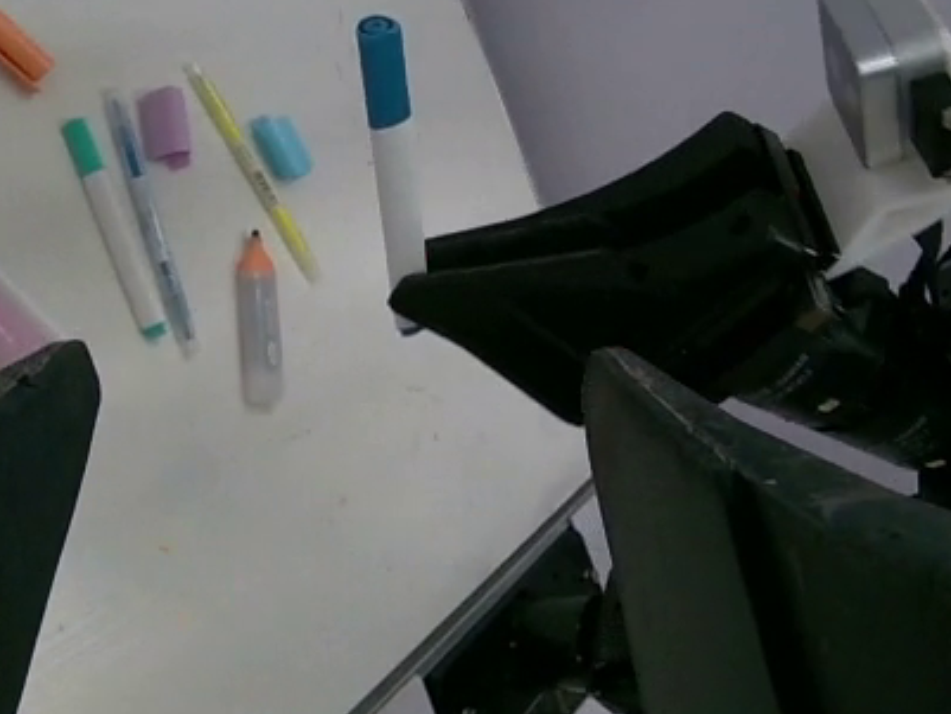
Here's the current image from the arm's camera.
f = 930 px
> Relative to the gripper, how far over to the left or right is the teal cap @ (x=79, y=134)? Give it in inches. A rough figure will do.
The left-right offset of the teal cap @ (x=79, y=134) with respect to the end effector is 6 in left.
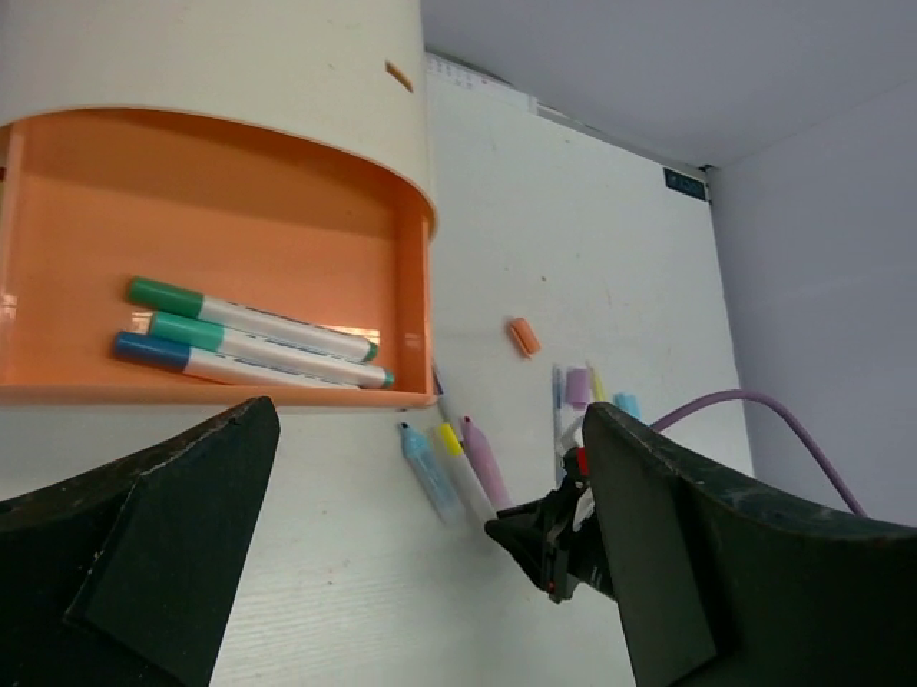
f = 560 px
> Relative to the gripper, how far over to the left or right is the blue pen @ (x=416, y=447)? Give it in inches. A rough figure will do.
The left-right offset of the blue pen @ (x=416, y=447) with respect to the end effector is 1 in left.
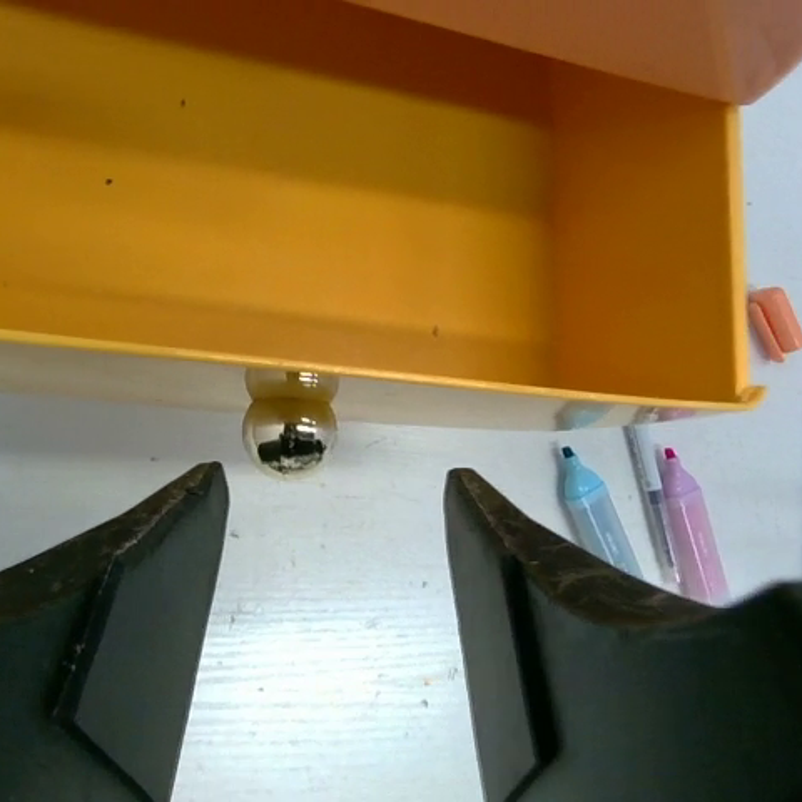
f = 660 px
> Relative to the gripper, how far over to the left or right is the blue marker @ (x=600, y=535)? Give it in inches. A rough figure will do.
The left-right offset of the blue marker @ (x=600, y=535) with respect to the end effector is 5 in right.
